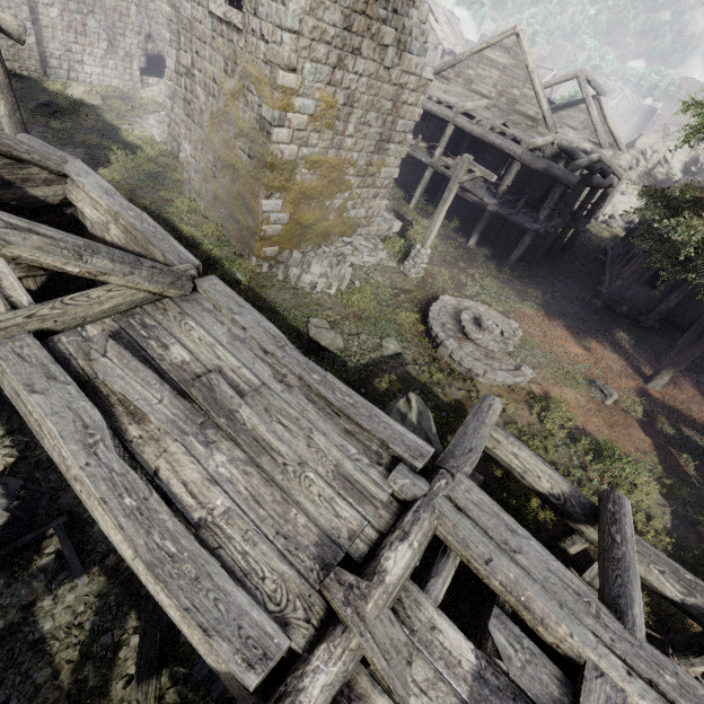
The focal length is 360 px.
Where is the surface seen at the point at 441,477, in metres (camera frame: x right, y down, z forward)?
(1.03, 1.45, 4.16)

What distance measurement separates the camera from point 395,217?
19.8m

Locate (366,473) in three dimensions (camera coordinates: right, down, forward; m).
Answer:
(0.16, 1.39, 4.14)

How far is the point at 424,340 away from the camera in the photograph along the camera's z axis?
39.8 ft

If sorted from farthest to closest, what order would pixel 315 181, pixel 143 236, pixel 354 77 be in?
pixel 315 181
pixel 354 77
pixel 143 236

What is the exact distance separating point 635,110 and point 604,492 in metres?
84.4

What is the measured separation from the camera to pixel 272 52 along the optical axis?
30.2ft

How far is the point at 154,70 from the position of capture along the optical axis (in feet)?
92.0

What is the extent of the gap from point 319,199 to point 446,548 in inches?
469

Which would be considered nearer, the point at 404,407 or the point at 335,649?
the point at 335,649

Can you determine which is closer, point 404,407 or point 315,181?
point 404,407

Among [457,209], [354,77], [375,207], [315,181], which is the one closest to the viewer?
[354,77]

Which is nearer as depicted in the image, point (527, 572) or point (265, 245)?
point (527, 572)

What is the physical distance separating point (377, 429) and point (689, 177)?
40.6 metres

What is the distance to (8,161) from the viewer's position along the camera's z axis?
662 centimetres

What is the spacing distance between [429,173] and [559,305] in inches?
389

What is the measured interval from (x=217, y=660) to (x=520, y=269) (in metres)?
20.0

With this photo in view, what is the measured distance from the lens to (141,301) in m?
5.23

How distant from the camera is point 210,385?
14.0 ft

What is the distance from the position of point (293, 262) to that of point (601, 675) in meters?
12.5

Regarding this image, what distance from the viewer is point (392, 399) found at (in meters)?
9.91

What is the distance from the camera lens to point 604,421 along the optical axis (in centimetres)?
1157

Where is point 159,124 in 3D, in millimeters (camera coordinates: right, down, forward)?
(-10396, -12268, 19510)
